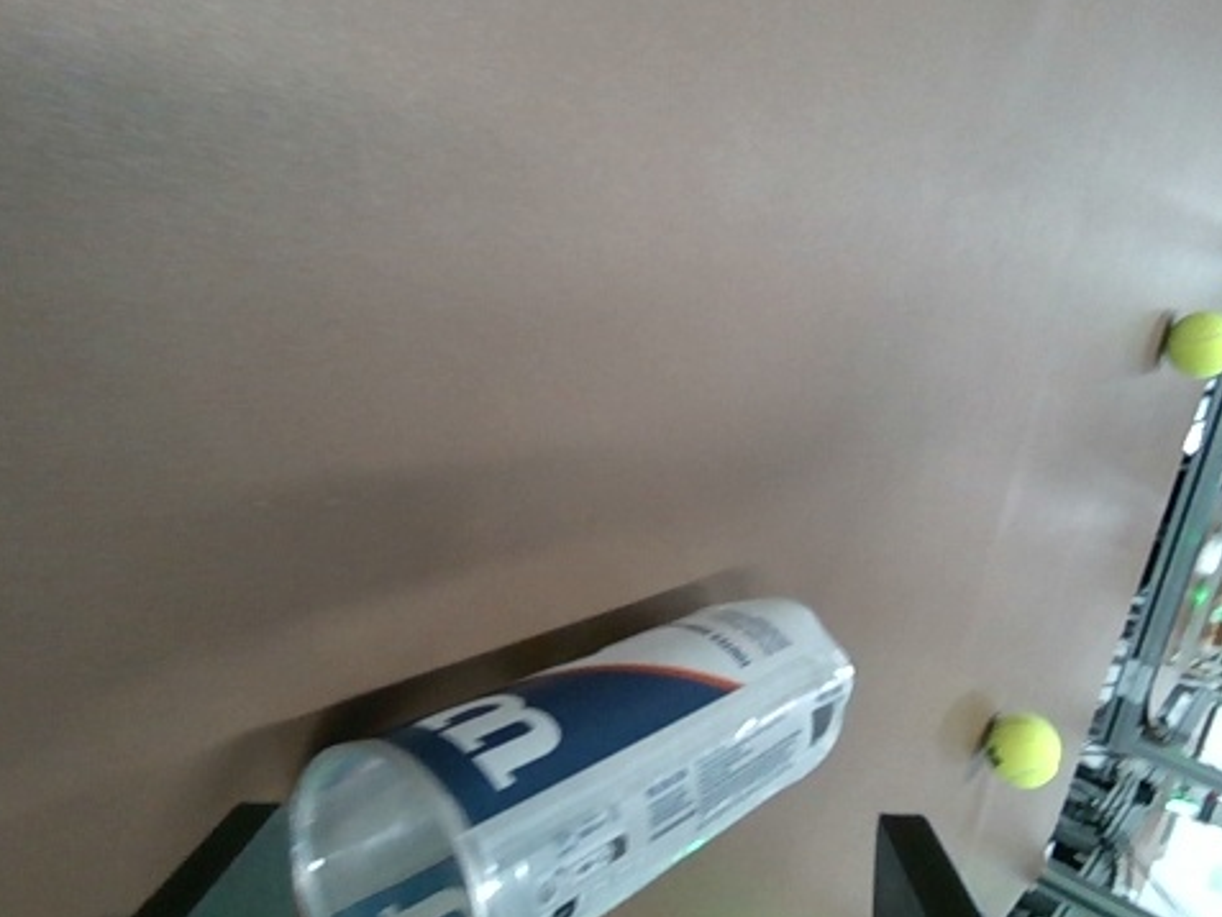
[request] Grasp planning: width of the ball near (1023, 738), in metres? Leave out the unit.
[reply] 0.069
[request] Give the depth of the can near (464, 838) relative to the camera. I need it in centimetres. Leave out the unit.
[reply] 24.0
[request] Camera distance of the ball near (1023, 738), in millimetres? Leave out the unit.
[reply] 924
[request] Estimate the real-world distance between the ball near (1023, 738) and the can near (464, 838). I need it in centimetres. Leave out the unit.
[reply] 80.4
